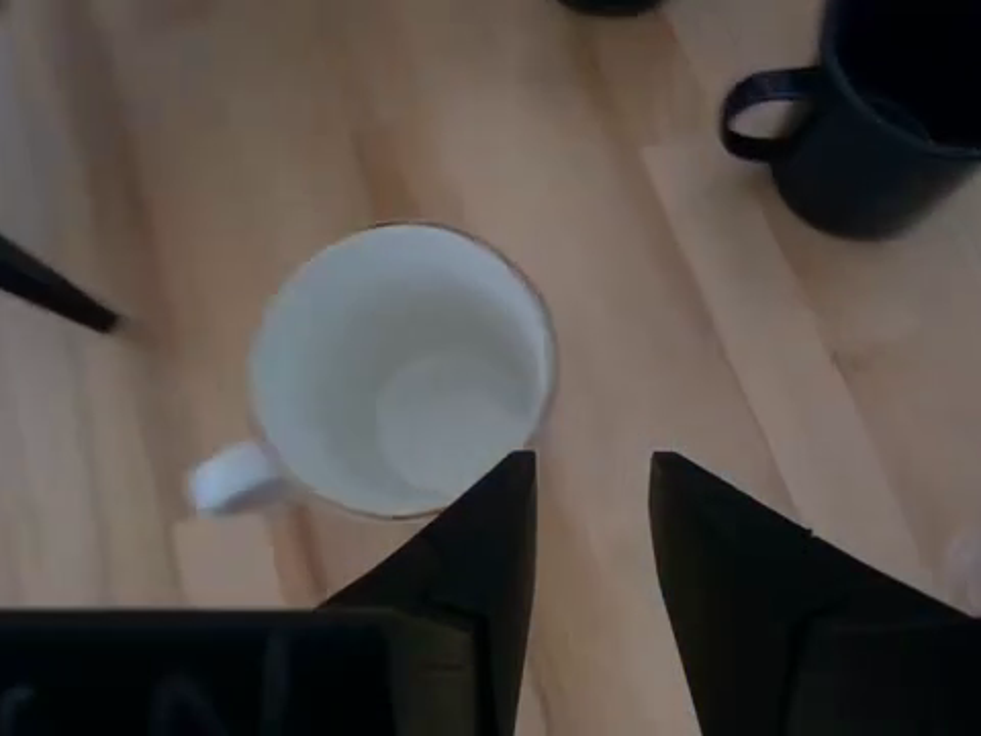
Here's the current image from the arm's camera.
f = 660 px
Suppose a depth sensor's output is colored so far things are bright and near things are dark. Which of the white mug near column 424, row 326 or the dark mug near column 951, row 80 shows up darker?
A. the dark mug
B. the white mug
B. the white mug

A tool is carried from the handle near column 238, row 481 straight over to the dark mug near column 951, row 80. Does it head right or left in the picture?
A. left
B. right
B. right

Suppose a person claims the dark mug near column 951, row 80 is farther from the lens than the handle. Is that person right or wrong?
A. wrong
B. right
B. right

A list of the two items meant to run from right to left was accidentally written left to right. Which item heads that mistaken list, the white mug near column 424, row 326 or the handle?
A. the handle
B. the white mug
A. the handle

Which horizontal direction in the camera image points from the dark mug near column 951, row 80 toward the white mug near column 424, row 326: right or left?
A. right
B. left
B. left

Turn the image upside down: which of the handle or the dark mug near column 951, row 80 would now appear higher?
A. the handle
B. the dark mug
A. the handle

